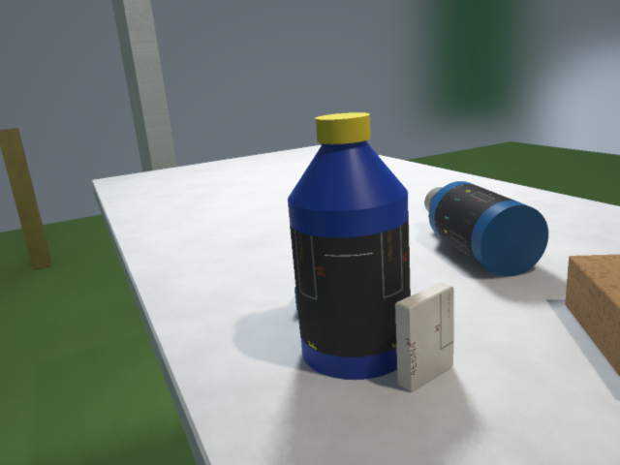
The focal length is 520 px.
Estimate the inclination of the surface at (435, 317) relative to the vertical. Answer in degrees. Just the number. 0
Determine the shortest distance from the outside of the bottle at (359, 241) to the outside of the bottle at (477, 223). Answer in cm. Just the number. 10.2
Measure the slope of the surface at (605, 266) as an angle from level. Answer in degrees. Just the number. 0
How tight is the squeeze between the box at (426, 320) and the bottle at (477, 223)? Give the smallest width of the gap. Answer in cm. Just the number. 12.1
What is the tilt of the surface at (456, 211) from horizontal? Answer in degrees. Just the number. 58
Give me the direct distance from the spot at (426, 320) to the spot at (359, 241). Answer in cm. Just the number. 5.6
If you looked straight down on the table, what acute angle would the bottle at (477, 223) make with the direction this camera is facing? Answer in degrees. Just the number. 11
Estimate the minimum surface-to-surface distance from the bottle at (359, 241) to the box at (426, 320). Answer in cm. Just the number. 1.1
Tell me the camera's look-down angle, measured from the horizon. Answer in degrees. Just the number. 18
